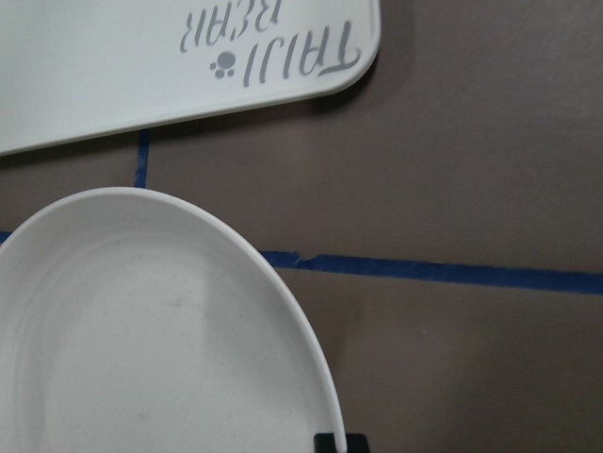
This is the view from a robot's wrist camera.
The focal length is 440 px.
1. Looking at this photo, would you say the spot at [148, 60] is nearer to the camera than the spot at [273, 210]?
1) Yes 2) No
2
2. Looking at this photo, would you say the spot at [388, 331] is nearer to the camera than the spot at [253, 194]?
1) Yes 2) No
1
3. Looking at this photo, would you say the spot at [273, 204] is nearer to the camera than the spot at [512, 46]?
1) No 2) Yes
1
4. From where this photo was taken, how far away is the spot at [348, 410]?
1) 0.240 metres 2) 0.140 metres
1
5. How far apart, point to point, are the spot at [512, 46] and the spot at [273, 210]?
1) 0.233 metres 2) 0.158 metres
2
